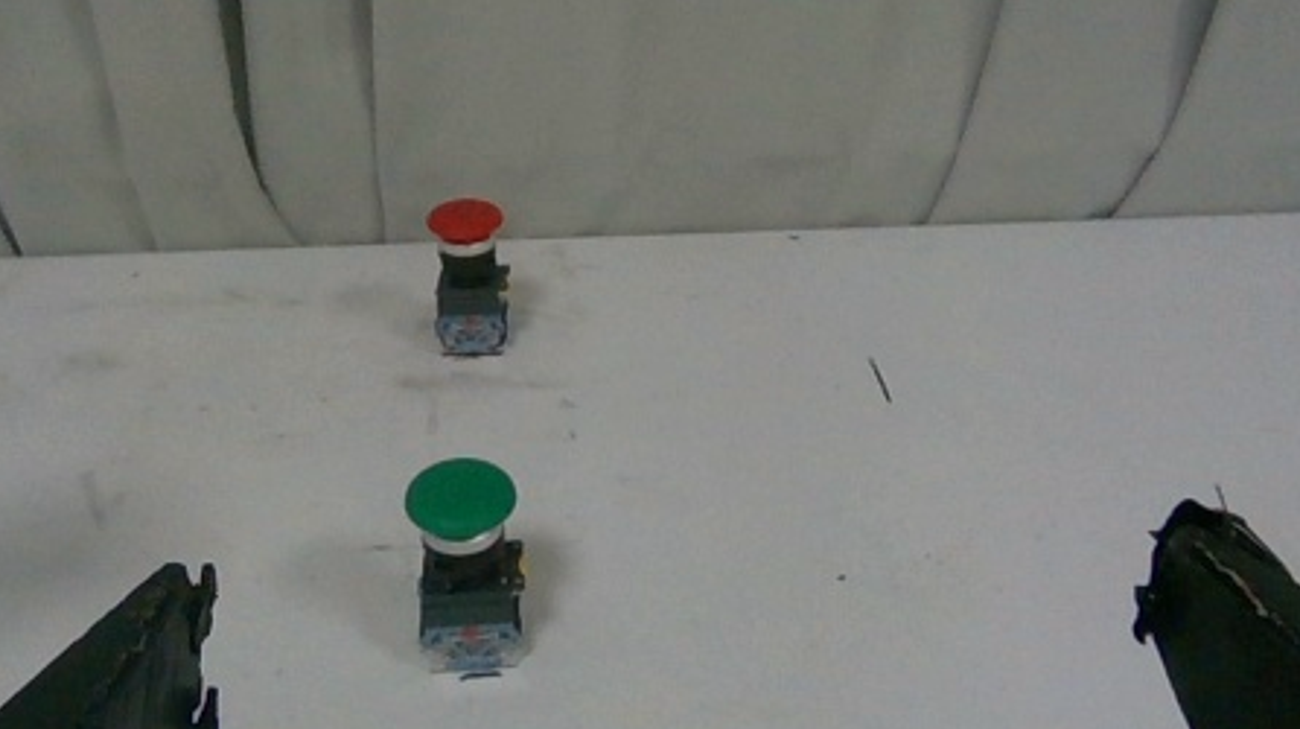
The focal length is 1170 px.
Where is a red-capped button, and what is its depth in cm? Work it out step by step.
Location: (467, 220)
Edge pixels: (427, 221), (502, 221)
Apparent size = 502 − 427 = 75 px
Real size ≈ 3.8 cm
Depth = focal length × real size / apparent size = 1170 × 3.8 / 75 = 59.3 cm
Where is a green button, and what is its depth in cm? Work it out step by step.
Location: (461, 500)
Edge pixels: (406, 500), (514, 500)
Apparent size = 514 − 406 = 108 px
Real size ≈ 3.7 cm
Depth = focal length × real size / apparent size = 1170 × 3.7 / 108 = 40.1 cm
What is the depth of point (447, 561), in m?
0.396
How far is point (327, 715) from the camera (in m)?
0.415
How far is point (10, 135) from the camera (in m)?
0.658
